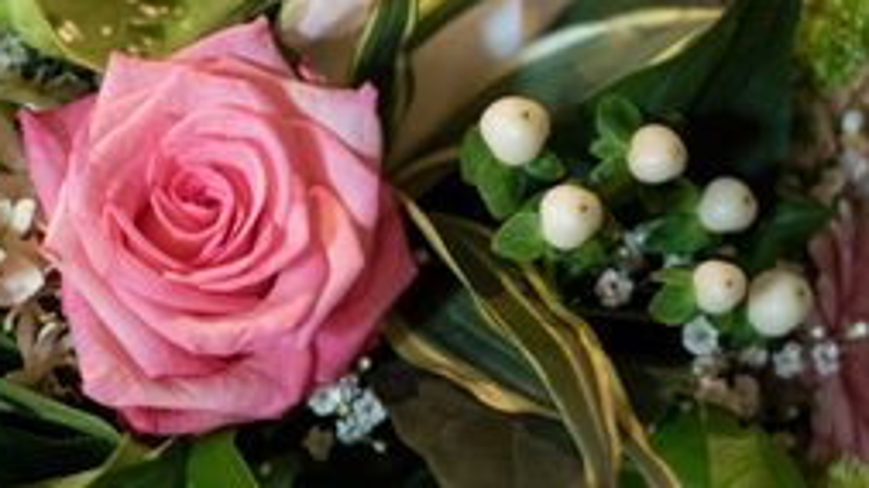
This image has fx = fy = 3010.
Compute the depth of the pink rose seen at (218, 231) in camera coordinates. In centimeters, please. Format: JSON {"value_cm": 45.9}
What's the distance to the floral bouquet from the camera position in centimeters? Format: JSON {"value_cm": 46.3}
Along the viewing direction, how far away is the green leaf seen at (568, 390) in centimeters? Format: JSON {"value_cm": 45.2}
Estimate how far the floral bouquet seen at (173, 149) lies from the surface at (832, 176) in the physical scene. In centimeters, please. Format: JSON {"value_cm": 11.3}
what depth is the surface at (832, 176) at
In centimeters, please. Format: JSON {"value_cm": 49.4}
